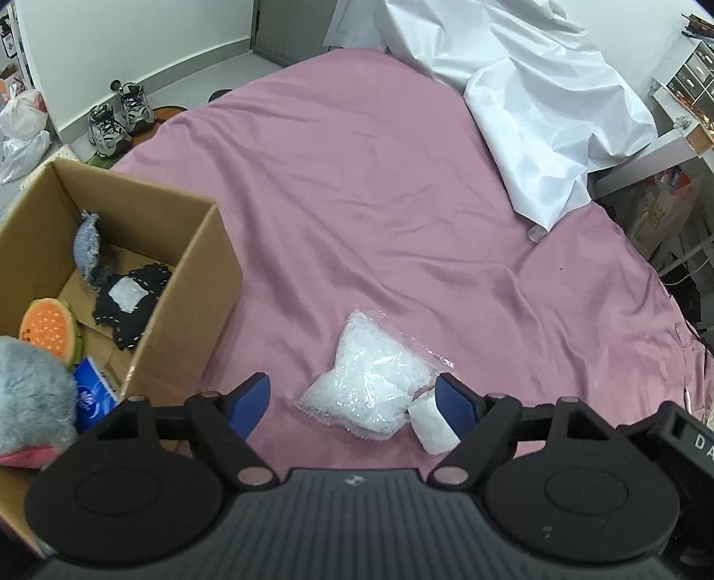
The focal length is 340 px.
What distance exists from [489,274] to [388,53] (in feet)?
1.538

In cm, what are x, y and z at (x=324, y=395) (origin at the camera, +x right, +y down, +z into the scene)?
(-2.0, 6.6, 20.3)

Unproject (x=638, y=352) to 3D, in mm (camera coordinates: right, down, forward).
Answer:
(346, 73, 297)

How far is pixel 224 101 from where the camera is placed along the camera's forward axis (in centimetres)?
32.5

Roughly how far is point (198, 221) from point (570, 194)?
1.382 ft

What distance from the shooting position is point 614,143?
413mm

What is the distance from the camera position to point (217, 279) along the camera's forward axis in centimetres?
17.7

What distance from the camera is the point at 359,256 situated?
0.271 m

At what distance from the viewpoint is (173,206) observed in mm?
163

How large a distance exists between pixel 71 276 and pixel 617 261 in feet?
1.986

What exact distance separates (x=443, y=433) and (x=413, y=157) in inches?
10.98

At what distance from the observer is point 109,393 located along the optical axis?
16.0 centimetres

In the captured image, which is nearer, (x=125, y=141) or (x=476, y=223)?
(x=476, y=223)

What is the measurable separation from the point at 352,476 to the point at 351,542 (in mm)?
17

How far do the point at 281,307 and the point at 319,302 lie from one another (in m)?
0.028

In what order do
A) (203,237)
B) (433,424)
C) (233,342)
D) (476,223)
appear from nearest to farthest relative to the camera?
1. (203,237)
2. (433,424)
3. (233,342)
4. (476,223)

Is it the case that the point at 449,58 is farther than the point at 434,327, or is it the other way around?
the point at 449,58

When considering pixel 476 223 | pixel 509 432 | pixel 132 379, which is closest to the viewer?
pixel 509 432

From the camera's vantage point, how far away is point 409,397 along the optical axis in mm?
196

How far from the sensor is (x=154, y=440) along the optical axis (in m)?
0.067

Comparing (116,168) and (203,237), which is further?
(116,168)

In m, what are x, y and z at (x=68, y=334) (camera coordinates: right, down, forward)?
(-0.205, 0.030, 0.171)

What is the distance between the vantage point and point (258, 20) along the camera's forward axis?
1.087m
